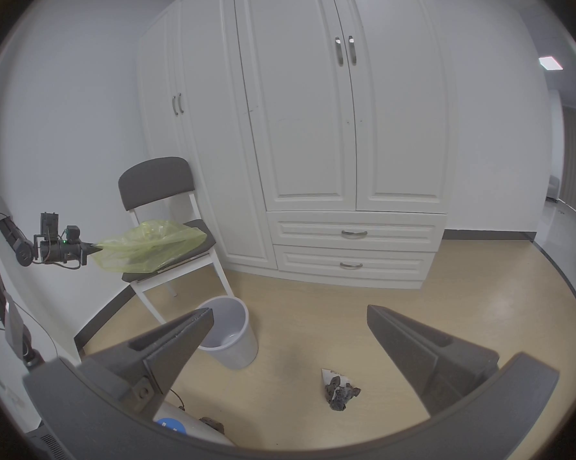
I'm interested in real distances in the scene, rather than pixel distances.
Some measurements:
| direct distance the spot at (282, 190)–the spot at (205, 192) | 44.8 cm |
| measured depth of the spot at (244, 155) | 67.4 cm |
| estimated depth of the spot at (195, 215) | 94.5 cm |
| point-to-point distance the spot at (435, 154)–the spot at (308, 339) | 87.5 cm |
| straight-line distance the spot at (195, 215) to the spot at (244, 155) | 52.5 cm |
